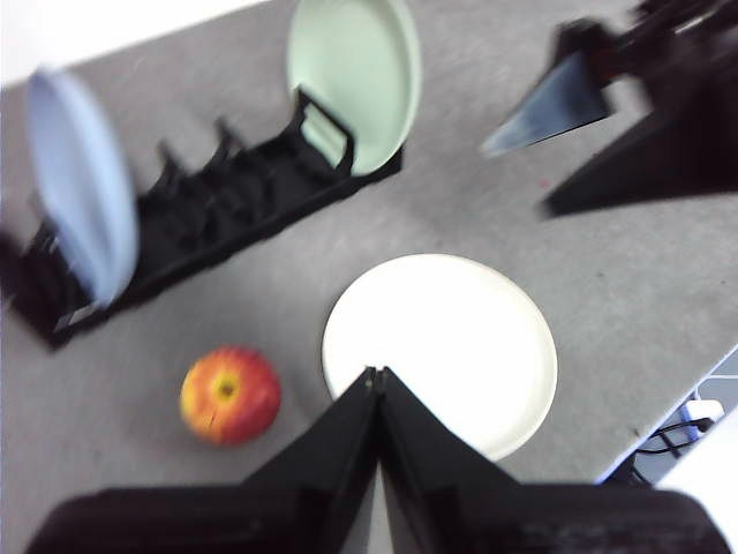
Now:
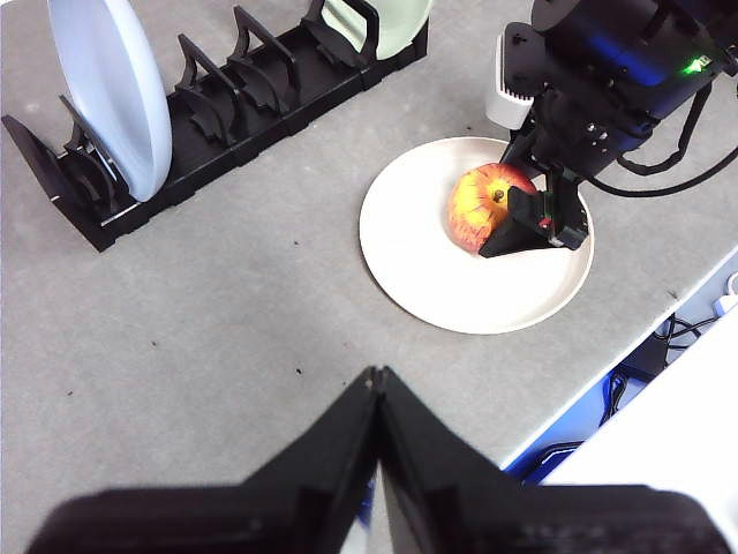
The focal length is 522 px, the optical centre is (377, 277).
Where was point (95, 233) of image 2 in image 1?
[49, 332]
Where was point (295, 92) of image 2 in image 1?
[270, 200]
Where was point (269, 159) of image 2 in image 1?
[238, 264]
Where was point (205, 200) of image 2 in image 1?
[168, 301]
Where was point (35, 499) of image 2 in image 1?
out of view
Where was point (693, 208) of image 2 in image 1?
[654, 340]
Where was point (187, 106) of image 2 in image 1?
[159, 209]
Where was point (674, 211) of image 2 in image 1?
[635, 343]
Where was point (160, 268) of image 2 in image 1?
[112, 374]
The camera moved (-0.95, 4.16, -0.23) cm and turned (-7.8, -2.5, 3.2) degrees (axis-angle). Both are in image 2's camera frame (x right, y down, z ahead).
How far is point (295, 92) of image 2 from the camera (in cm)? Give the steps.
Match in image 1: (270, 200)
Lens distortion: small
With the camera's turn undone = (270, 200) rotated by (7.8, 2.5, -3.2) degrees = (285, 132)
Shift in y = 132 − 92 = 40 px
Pixels from centre = 132 − 277 = -145 px
Depth = (focal length × move down − pixels from centre × move ahead) / shift = (522 × 4.16 − (-145) × (-0.23)) / 40 = (2171.52 − 33.35) / 40 = 2138.17 / 40 = 53.5 cm
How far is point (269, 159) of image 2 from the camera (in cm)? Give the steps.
Match in image 1: (238, 264)
Lens distortion: small
With the camera's turn undone = (238, 264) rotated by (7.8, 2.5, -3.2) degrees = (258, 200)
Shift in y = 200 − 159 = 41 px
Pixels from centre = 200 − 277 = -77 px
Depth = (focal length × move down − pixels from centre × move ahead) / shift = (522 × 4.16 − (-77) × (-0.23)) / 41 = (2171.52 − 17.71) / 41 = 2153.81 / 41 = 52.5 cm
